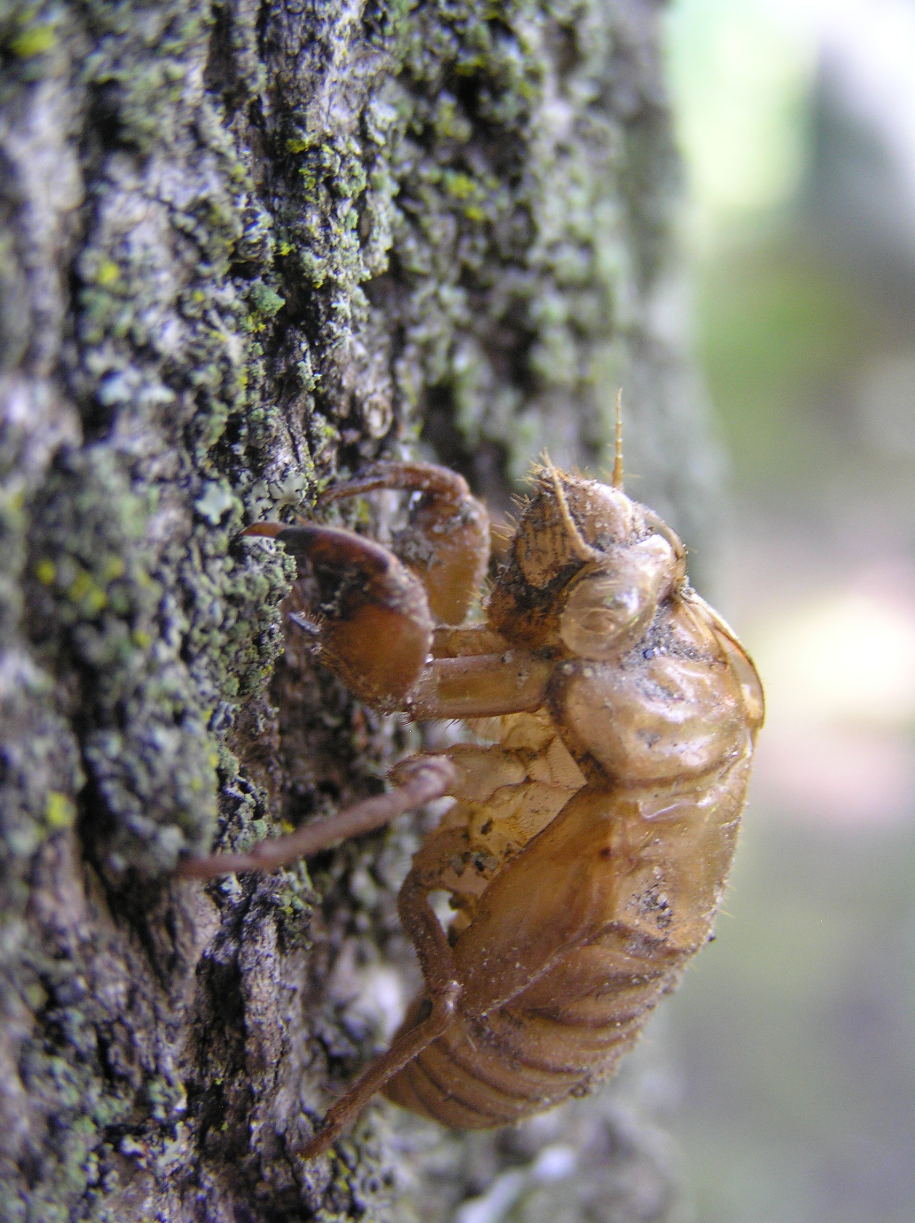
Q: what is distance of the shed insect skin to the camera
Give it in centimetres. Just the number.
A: 6.0
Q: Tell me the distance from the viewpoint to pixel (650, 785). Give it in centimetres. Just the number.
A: 5.6
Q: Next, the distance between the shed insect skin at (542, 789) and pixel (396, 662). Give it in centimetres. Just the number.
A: 1.0
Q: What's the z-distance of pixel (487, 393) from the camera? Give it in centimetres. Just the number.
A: 6.8
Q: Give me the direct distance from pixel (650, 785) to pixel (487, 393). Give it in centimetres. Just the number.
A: 2.2
